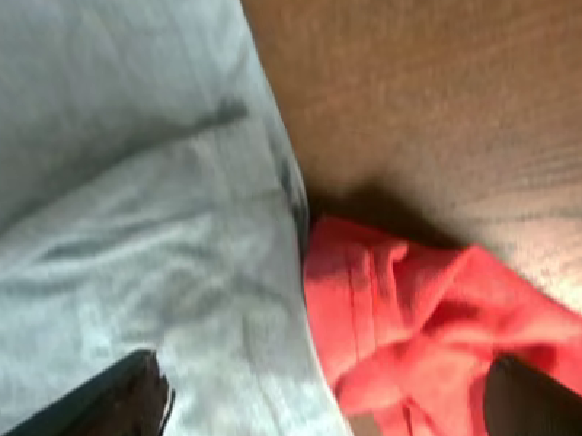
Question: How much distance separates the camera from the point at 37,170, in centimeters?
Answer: 14.9 cm

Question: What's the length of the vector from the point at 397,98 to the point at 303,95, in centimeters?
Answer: 3.0 cm

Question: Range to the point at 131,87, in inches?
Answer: 5.7 in

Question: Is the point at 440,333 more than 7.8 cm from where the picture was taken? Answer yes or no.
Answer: yes

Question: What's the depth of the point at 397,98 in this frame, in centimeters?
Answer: 14.7 cm

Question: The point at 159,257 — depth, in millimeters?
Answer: 155 mm

